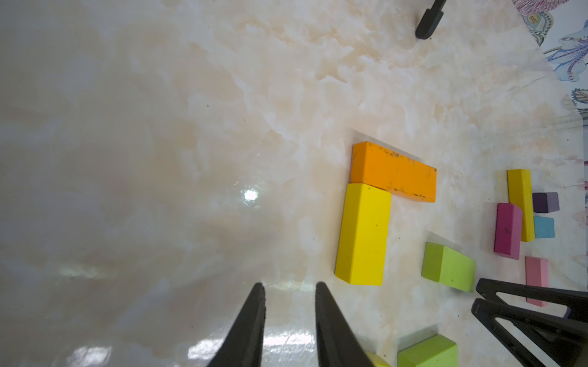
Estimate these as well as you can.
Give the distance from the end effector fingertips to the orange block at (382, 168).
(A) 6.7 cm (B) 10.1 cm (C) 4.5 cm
B

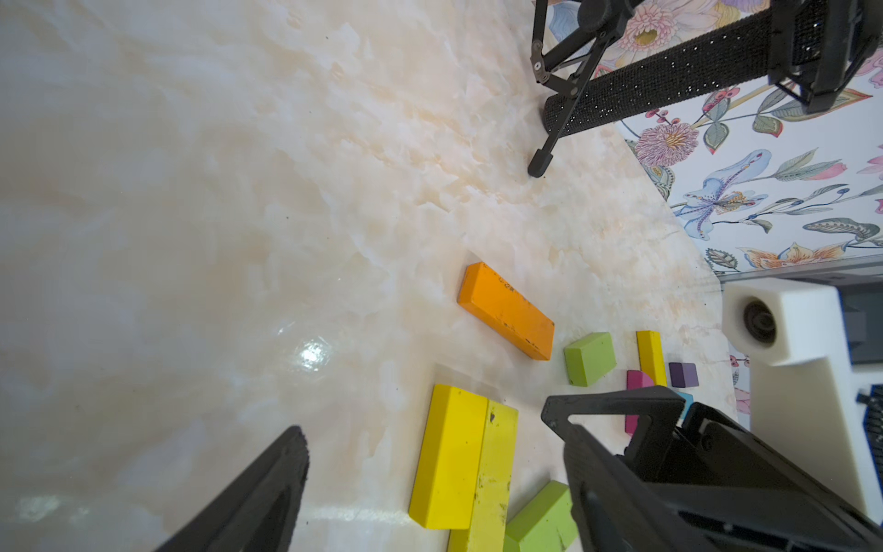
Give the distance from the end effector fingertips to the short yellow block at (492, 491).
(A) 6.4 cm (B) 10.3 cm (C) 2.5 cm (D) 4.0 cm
B

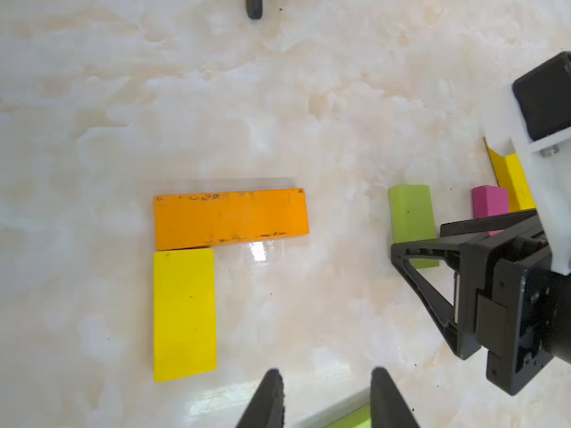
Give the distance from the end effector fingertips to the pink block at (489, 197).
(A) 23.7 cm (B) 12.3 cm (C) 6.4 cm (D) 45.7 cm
A

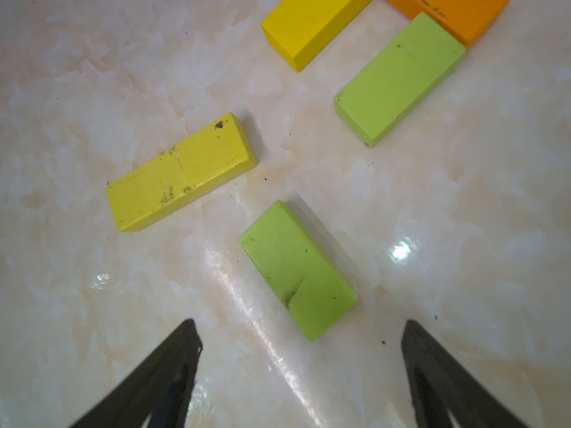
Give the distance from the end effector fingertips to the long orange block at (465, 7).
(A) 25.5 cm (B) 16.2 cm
B

